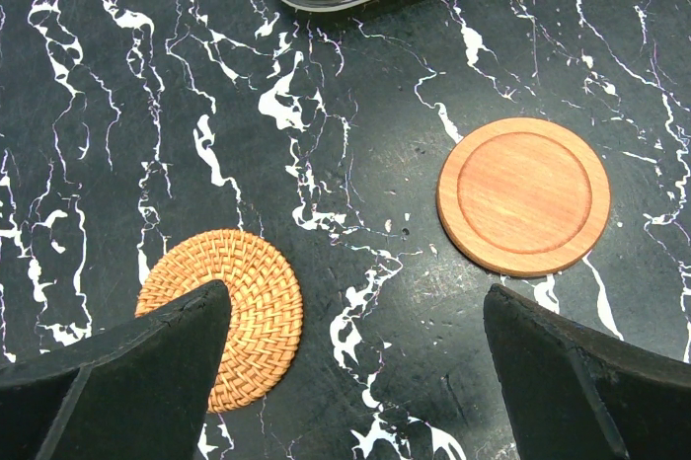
I'd like to know the distance between the wicker coaster at (226, 256) and the ringed coaster at (522, 187). In mm, please.

167 mm

Would the ringed coaster at (522, 187) go between two walls 68 mm apart? True or false?

false

What distance separates the ringed coaster at (522, 187) from the camera, in mm?

228 mm

how far away is the wicker coaster at (226, 256) from the camera in this shot
In mm, please.

240 mm

